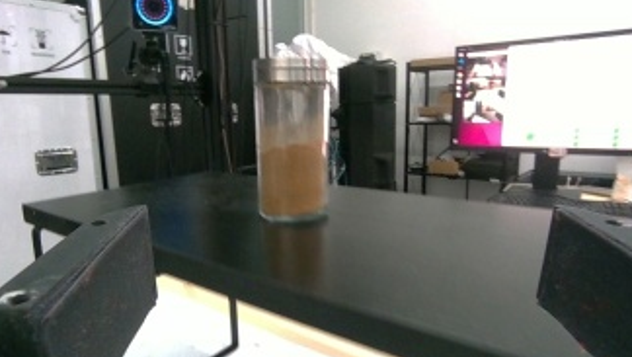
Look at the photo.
(1) Looking at this photo, would you say the spot at (x=244, y=164) is nearer to the camera than the spot at (x=73, y=188)?
Solution: No.
(2) whether the spot at (x=53, y=61) is farther from the viewer than the spot at (x=158, y=63)
Solution: Yes.
(3) Which sits closer to the camera, the spot at (x=14, y=184) or the spot at (x=607, y=153), in this frame?
Solution: spot at (x=607, y=153)
(4) Let me know the depth of the spot at (x=576, y=162). Measure in m. Just the number.
Solution: 2.82
(5) Give me the direct distance from the spot at (x=158, y=63) to the spot at (x=14, y=184). Measure in m. Just the number.
Solution: 0.87
(6) Distance between the spot at (x=244, y=164) and the spot at (x=53, y=61) please
Measure in m. Just the number.
Solution: 1.07
